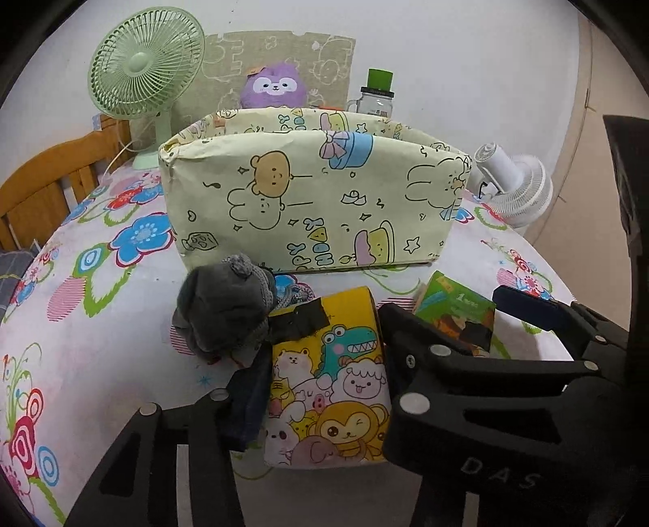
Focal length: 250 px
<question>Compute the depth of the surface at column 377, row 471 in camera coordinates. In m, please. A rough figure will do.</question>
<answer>Around 0.09 m.</answer>
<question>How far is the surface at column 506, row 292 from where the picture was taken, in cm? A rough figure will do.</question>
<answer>About 14 cm from the camera.</answer>
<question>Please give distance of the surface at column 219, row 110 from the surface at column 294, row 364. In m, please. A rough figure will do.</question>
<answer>Roughly 0.62 m in a straight line.</answer>
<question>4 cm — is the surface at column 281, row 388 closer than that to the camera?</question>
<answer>No</answer>
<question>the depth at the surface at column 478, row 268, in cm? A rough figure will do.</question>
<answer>It's roughly 21 cm from the lens.</answer>
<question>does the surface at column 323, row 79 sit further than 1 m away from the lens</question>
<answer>No</answer>
